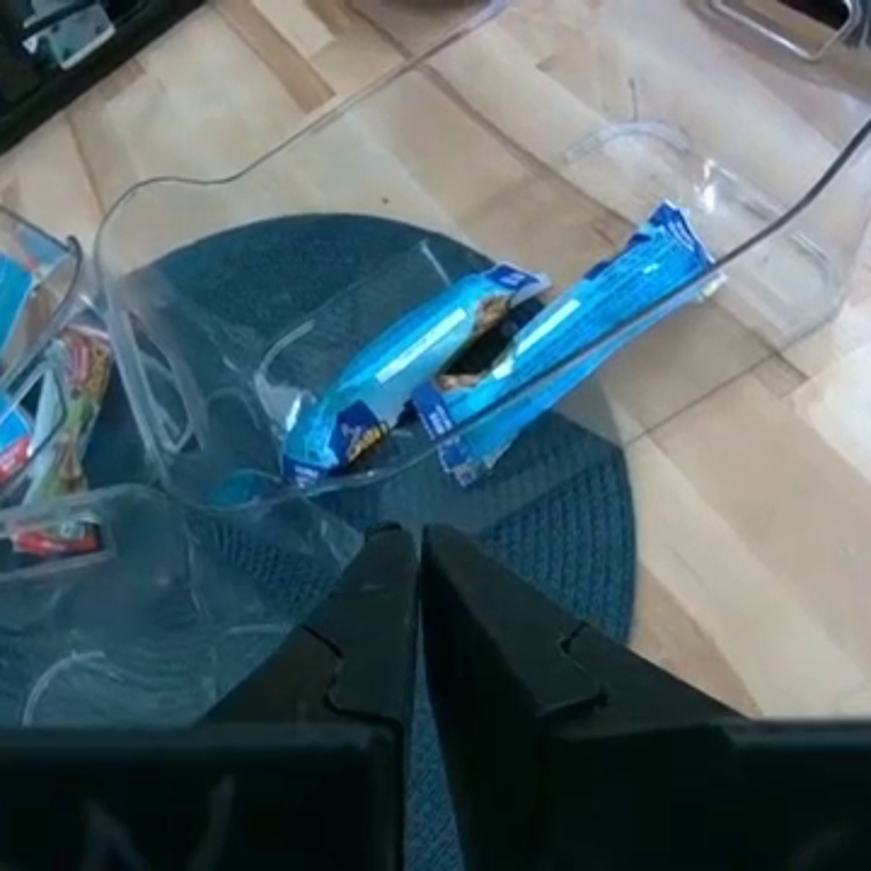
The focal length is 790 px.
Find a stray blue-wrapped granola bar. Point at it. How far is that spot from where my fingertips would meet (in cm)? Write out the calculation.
Where the fingertips would meet: at (431, 566), depth: about 10.9 cm
Stray blue-wrapped granola bar: at (632, 289), depth: about 29.8 cm
Forward = object depth - fingertip depth = 29.8 - 10.9 = 18.9 cm
Right of the fingertips: about 9.5 cm
Down from the fingertips: about -7.3 cm
Straight-line distance = sqrt(forward^2 + right^2 + down^2) = sqrt(18.9^2 + 9.5^2 + (-7.3)^2) = 22.4 cm
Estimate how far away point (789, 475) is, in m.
0.268
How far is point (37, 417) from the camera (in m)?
0.410
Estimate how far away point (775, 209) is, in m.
0.319
